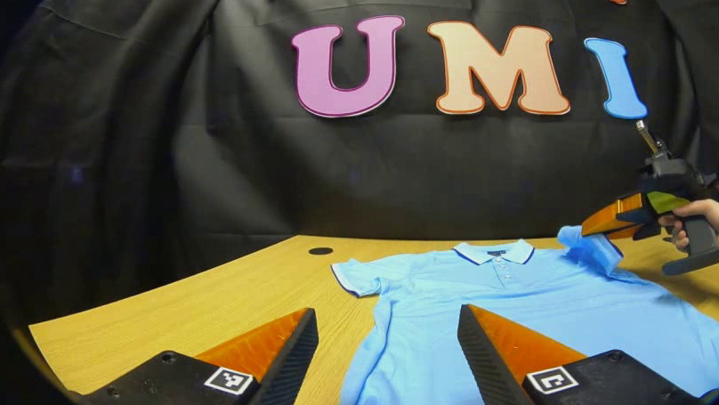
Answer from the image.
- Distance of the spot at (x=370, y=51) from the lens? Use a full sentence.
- The depth of the spot at (x=370, y=51) is 62.4 cm.
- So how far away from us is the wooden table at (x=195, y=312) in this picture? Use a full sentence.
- Along the camera's viewing axis, the wooden table at (x=195, y=312) is 30.4 cm out.
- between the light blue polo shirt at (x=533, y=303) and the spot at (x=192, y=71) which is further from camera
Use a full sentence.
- Between the light blue polo shirt at (x=533, y=303) and the spot at (x=192, y=71), the more distant from the lens is the spot at (x=192, y=71).
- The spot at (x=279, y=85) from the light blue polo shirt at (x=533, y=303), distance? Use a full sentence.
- The estimated distance from the light blue polo shirt at (x=533, y=303) to the spot at (x=279, y=85) is 76.2 cm.
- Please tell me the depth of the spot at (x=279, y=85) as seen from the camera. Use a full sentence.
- The spot at (x=279, y=85) has a depth from the camera of 68.0 cm.
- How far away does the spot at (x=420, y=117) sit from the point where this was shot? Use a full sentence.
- The photo places the spot at (x=420, y=117) at a depth of 62.5 cm.
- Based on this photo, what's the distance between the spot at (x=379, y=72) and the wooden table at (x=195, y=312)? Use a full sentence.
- The spot at (x=379, y=72) and the wooden table at (x=195, y=312) are 66.7 cm apart.
